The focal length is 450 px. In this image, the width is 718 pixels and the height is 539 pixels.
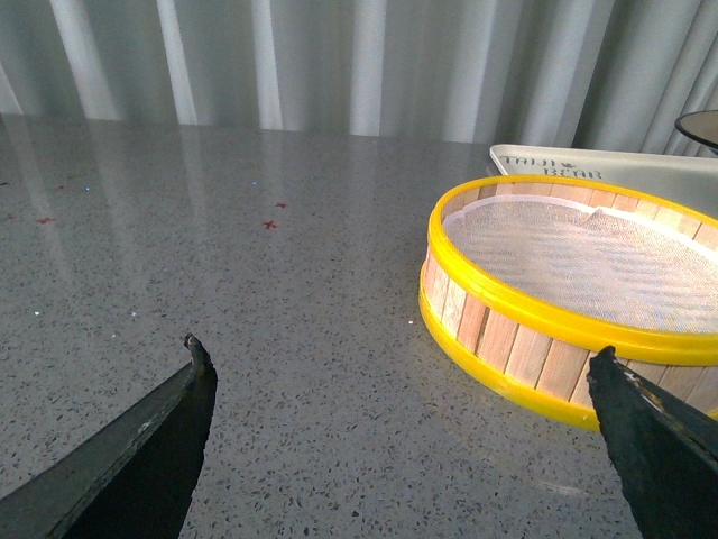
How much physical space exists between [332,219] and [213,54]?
41.0 cm

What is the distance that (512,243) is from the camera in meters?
0.358

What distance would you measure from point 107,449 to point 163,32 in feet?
2.410

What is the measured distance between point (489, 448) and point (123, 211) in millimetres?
401

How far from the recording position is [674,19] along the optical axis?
23.08 inches

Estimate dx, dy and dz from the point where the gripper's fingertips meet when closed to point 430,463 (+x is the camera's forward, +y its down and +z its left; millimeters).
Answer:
(115, 69, -26)

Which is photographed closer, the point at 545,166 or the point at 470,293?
the point at 470,293

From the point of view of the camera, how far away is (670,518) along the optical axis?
7.7 centimetres

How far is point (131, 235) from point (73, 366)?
172 mm

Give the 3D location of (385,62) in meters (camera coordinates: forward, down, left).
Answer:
(0.653, -0.313, -0.039)

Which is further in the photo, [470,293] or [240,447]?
[470,293]

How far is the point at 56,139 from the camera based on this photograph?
0.643 m

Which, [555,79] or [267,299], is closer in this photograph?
[267,299]

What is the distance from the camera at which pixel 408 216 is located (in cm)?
46.6

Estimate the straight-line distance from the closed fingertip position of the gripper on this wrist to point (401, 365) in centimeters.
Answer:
17.6

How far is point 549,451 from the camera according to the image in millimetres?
225

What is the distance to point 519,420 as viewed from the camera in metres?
0.242

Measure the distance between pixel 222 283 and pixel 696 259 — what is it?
14.08 inches

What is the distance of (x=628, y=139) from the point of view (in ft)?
2.262

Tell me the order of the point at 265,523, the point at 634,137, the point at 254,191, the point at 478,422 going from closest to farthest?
the point at 265,523 → the point at 478,422 → the point at 254,191 → the point at 634,137

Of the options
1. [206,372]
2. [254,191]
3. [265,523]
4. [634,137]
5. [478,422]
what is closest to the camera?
[206,372]

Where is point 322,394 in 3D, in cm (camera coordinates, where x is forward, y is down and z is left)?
(25.0, 6.6, 2.0)

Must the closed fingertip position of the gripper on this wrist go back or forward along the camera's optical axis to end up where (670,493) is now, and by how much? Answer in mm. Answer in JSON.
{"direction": "back", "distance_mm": 25}

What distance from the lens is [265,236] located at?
41.1 centimetres

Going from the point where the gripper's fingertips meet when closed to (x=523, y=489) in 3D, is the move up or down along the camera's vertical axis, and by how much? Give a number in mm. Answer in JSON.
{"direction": "down", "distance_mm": 78}

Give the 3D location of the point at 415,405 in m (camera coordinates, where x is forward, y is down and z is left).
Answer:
(0.247, 0.071, -0.031)
